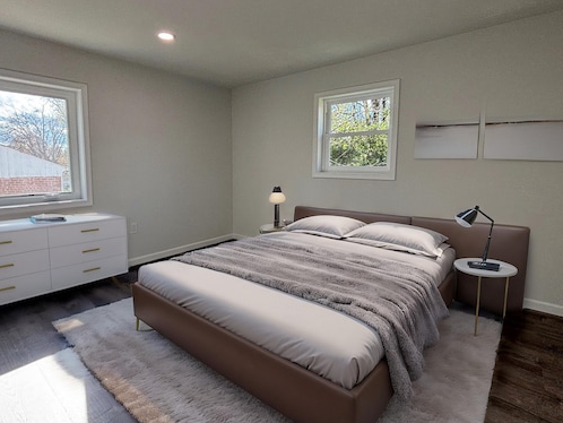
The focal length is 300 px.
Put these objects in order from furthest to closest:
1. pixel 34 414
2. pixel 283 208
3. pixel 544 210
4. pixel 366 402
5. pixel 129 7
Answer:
pixel 283 208, pixel 544 210, pixel 129 7, pixel 34 414, pixel 366 402

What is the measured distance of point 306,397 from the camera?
54.3 inches

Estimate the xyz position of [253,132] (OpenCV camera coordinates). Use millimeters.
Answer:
(-427, -1189, 4378)

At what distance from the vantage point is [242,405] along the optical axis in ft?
5.46

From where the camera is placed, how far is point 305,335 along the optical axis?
1.43 meters

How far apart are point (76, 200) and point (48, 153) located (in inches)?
21.8

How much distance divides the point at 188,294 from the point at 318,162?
96.6 inches

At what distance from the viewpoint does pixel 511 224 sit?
2708 millimetres

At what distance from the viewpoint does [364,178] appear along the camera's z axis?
3462 millimetres

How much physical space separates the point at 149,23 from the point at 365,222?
2.83 metres

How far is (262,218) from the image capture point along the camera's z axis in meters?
4.53

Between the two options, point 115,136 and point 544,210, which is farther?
point 115,136

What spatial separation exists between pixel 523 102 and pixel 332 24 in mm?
1724

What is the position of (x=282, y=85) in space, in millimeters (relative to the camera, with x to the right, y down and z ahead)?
(-3, -1729, 3956)

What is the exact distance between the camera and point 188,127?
4036 millimetres

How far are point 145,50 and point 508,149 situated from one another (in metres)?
3.57

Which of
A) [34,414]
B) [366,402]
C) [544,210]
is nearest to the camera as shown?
[366,402]

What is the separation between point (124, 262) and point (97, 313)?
0.65m

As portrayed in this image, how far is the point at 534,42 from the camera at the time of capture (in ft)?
7.89

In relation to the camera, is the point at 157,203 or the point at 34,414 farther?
the point at 157,203

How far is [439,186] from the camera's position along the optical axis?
9.84 ft

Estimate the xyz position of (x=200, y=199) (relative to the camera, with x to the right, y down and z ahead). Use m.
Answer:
(-1.21, -0.19, 4.39)

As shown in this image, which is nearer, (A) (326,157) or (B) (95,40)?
(B) (95,40)
